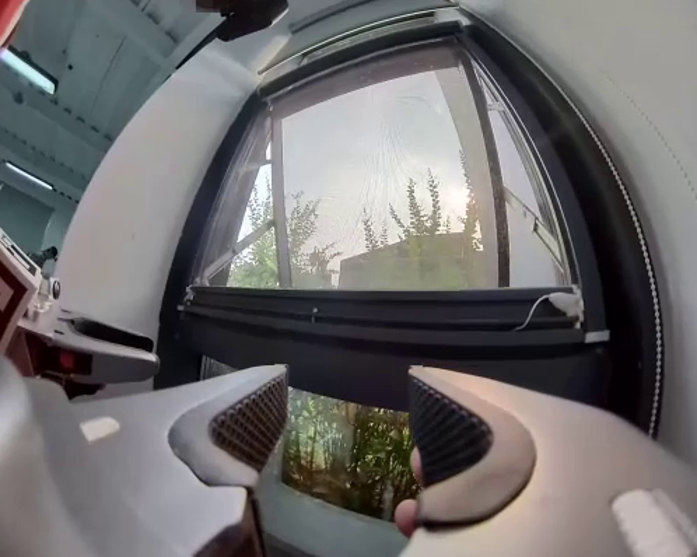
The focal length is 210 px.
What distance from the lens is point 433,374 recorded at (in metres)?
0.081

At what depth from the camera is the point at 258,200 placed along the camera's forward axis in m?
0.650

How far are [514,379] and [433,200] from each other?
1.557 ft

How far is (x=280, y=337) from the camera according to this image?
29.3 cm

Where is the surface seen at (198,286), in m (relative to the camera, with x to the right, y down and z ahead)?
(-0.327, 0.020, 0.409)

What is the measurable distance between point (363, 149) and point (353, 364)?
595 millimetres

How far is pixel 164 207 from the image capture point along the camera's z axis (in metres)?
0.381

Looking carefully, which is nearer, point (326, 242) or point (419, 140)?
point (419, 140)

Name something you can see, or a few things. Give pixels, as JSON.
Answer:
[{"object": "small white cord", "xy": [564, 304]}]

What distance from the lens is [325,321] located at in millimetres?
267

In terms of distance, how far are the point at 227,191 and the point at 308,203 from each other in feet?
0.852

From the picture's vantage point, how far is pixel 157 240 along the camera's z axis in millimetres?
374

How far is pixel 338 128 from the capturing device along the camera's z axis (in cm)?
60.1

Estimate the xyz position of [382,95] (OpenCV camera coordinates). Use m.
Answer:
(0.110, -0.562, 0.528)

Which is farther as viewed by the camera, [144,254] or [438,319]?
[144,254]

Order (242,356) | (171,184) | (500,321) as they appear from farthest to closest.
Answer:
(171,184) → (242,356) → (500,321)

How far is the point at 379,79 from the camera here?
505 mm

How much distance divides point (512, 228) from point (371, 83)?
597mm
